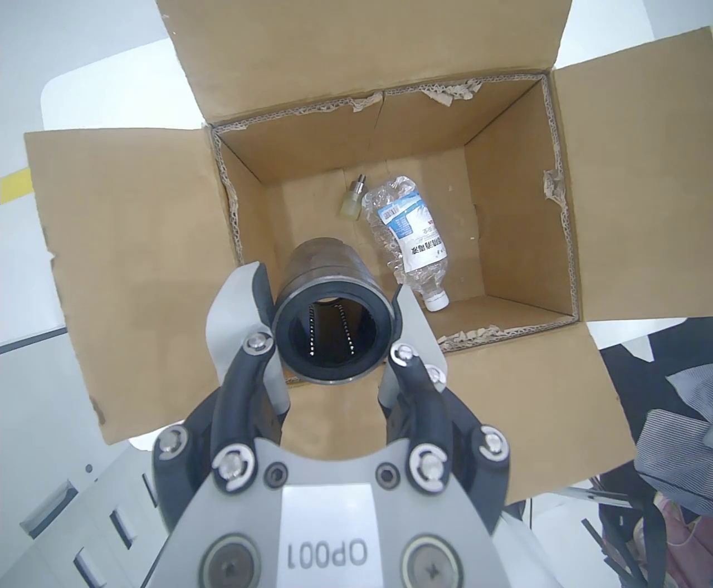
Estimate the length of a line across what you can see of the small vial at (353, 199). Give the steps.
True size ~ 6.3 cm
Edge pixels: (348, 218), (361, 174)
Size in the image = sqrt((361 - 348)**2 + (218 - 174)**2) = 46 px
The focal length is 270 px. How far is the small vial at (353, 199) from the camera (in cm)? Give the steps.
Distance = focal length * true size / size in the image = 270 * 6.3 / 46 = 37.0 cm
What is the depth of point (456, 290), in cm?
39.1
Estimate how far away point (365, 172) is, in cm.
37.0
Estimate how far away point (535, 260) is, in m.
0.28
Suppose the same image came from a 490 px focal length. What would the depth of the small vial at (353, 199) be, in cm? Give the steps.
Distance = focal length * true size / size in the image = 490 * 6.3 / 46 = 67.1 cm
